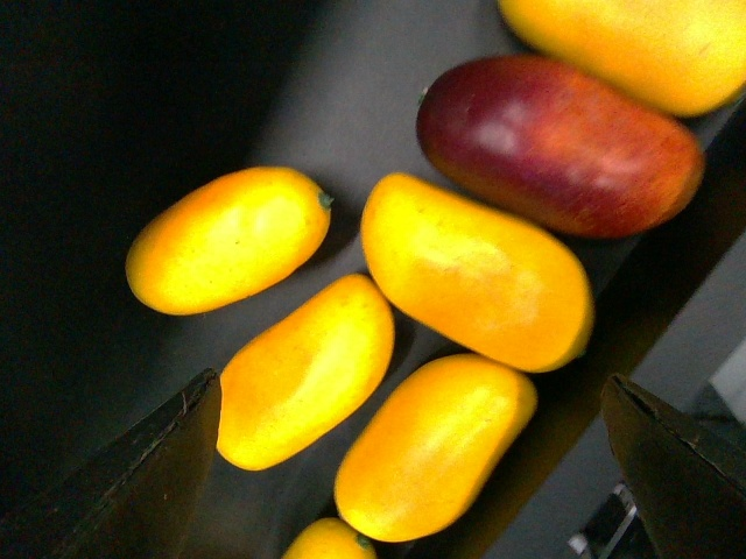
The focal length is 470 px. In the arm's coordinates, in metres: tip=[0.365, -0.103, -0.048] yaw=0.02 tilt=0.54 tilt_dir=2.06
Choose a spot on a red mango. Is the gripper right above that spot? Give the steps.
Red mango: at (560, 144)
Where the gripper would land: (455, 326)
Gap right in the picture ~ 0.038 m
Gap up in the picture ~ 0.072 m
Picture right, in the arm's axes = (cos(yaw), sin(yaw)) = (cos(0.02), sin(0.02)) = (1.000, 0.020)
Picture up, in the arm's axes = (-sin(yaw), cos(yaw)) = (-0.020, 1.000)
Move = gap right * picture right + gap up * picture up = 0.038 * (1.000, 0.020) + 0.072 * (-0.020, 1.000) = (0.037, 0.073) m
Goal = tip + move = (0.365, -0.103) + (0.037, 0.073) = (0.402, -0.030) m
Distance to move = sqrt(0.037**2 + 0.073**2) = 0.082 m
Lined up (within 0.02 m)? 0.082 >= 0.02, so no
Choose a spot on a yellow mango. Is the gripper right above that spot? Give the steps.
Yellow mango: at (434, 447)
Where the gripper would land: (455, 326)
Gap right in the picture ~ -0.009 m
Gap up in the picture ~ -0.060 m
Picture right, in the arm's axes = (cos(yaw), sin(yaw)) = (cos(0.02), sin(0.02)) = (1.000, 0.020)
Picture up, in the arm's axes = (-sin(yaw), cos(yaw)) = (-0.020, 1.000)
Move = gap right * picture right + gap up * picture up = -0.009 * (1.000, 0.020) + (-0.060) * (-0.020, 1.000) = (-0.008, -0.060) m
Goal = tip + move = (0.365, -0.103) + (-0.008, -0.060) = (0.357, -0.163) m
Distance to move = sqrt((-0.008)**2 + (-0.060)**2) = 0.061 m
Lined up (within 0.02 m)? 0.061 >= 0.02, so no
